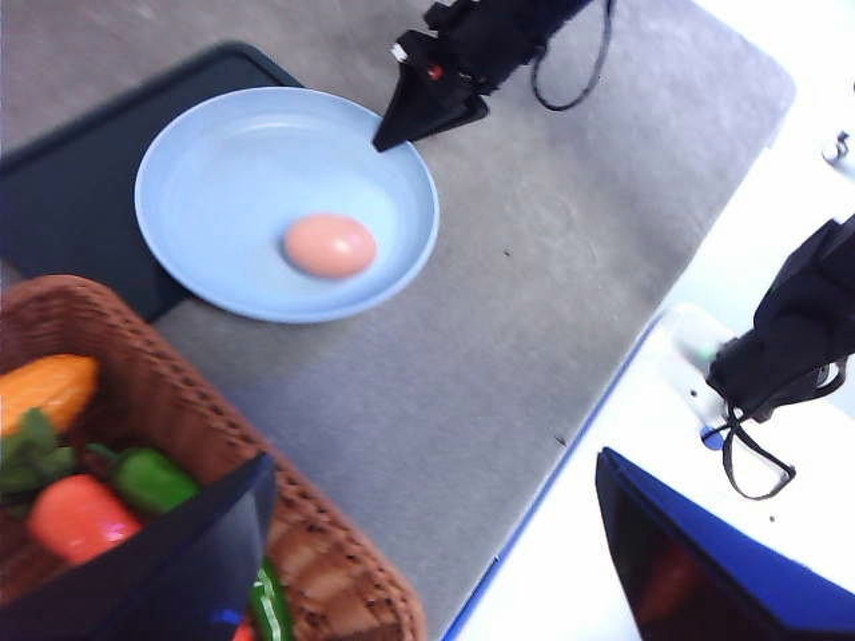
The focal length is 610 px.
Nearer to camera: the light-blue plate, or the woven basket?
The woven basket.
open gripper how much for the brownish-pink egg?
Around 67 mm.
Kindly provide the distance between the light-blue plate located at (227, 174) and the woven basket located at (147, 389).
Around 199 mm.
